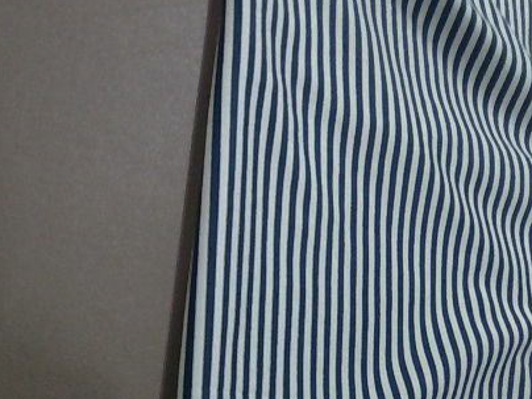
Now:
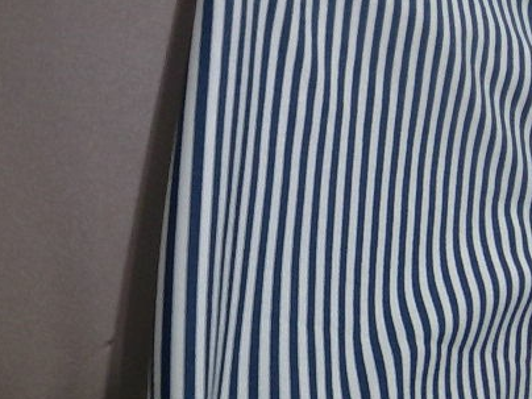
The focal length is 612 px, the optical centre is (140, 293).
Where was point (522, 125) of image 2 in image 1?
[485, 209]
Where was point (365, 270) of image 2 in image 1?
[357, 352]
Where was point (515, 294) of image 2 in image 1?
[486, 355]
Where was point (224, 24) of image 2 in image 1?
[230, 162]
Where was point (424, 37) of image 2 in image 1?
[396, 144]
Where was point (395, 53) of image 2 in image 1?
[372, 163]
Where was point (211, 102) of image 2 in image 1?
[223, 229]
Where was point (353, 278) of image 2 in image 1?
[347, 360]
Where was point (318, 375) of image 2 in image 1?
out of view
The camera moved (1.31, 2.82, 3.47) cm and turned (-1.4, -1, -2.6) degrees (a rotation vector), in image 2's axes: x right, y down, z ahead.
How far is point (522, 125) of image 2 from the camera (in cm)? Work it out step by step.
In image 1: (485, 209)
Lens distortion: small
Corrected for the turn = (485, 209) rotated by (1.4, 1, 2.6) degrees = (504, 209)
Parallax in y = 209 − 125 = 84 px
Pixels from centre = 209 − 293 = -84 px
Depth = (focal length × move down − pixels from centre × move ahead) ÷ parallax = (612 × 2.82 − (-84) × 3.47) ÷ 84 = (1725.84 − (-291.48)) ÷ 84 = 2017.32 ÷ 84 = 24.0 cm
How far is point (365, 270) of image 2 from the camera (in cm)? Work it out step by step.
In image 1: (357, 352)
Lens distortion: small
Corrected for the turn = (357, 352) rotated by (1.4, 1, 2.6) degrees = (366, 347)
Parallax in y = 347 − 270 = 77 px
Pixels from centre = 347 − 293 = 54 px
Depth = (focal length × move down − pixels from centre × move ahead) ÷ parallax = (612 × 2.82 − 54 × 3.47) ÷ 77 = (1725.84 − 187.38) ÷ 77 = 1538.46 ÷ 77 = 20.0 cm
